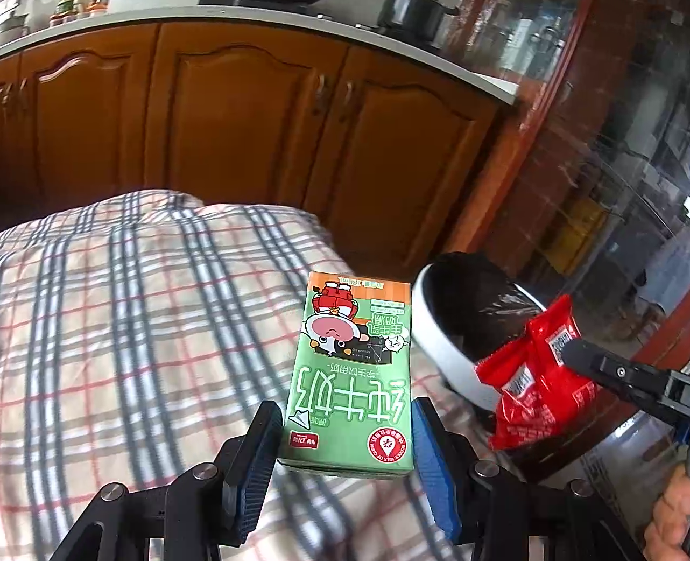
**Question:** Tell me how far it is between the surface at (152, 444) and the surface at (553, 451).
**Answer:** 815 millimetres

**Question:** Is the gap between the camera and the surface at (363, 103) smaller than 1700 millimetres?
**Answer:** yes

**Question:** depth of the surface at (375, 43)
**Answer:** 637 millimetres

